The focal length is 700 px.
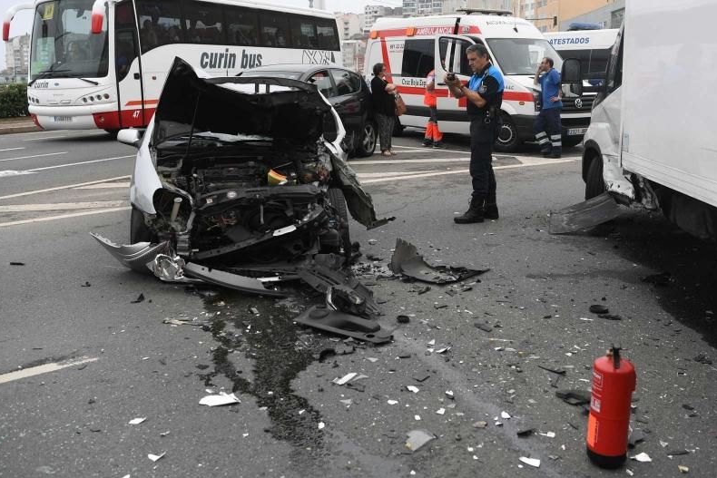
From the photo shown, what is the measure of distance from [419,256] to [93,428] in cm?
340

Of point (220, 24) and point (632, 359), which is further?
point (220, 24)

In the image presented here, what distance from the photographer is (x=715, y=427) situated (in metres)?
3.39

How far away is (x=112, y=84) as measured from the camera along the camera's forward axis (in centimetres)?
1595

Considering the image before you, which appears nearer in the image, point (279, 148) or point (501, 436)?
point (501, 436)

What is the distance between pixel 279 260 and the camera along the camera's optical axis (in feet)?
19.3

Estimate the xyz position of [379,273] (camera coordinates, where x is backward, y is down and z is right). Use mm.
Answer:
(-6039, 294, 184)

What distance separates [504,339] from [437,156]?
9.28 meters

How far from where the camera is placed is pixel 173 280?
552 cm

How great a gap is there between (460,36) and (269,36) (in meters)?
7.60

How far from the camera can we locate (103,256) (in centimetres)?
665

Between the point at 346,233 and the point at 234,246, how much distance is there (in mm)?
1078

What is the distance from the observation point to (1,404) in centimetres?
377

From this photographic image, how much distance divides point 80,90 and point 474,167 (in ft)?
36.9

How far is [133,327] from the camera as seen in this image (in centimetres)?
484

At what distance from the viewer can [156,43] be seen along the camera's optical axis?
656 inches

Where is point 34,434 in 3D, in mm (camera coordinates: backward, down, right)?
(-3454, 924, -1537)

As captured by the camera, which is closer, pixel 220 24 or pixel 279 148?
pixel 279 148

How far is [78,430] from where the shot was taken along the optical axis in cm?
348

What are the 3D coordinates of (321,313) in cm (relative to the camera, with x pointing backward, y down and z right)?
(-486, 51, -25)

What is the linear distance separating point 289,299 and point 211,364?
120 centimetres

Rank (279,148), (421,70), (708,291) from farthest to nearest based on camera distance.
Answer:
(421,70)
(279,148)
(708,291)

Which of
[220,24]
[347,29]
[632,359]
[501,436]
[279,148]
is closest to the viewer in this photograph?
[501,436]
